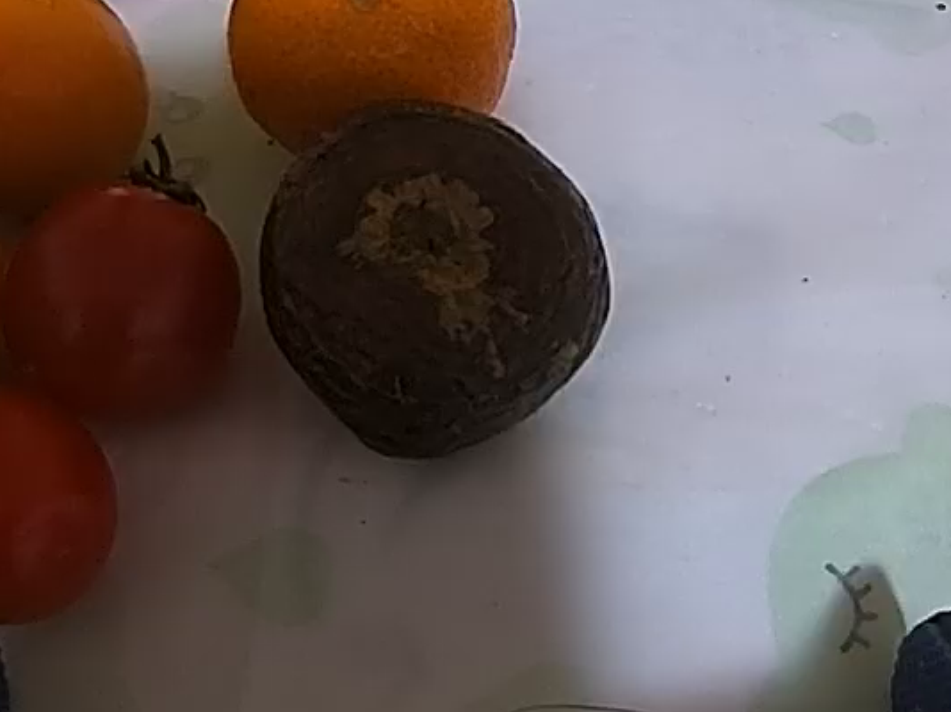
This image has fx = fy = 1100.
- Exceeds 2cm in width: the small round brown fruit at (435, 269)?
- Yes.
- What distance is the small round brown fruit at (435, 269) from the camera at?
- Roughly 4.7in from the viewpoint.
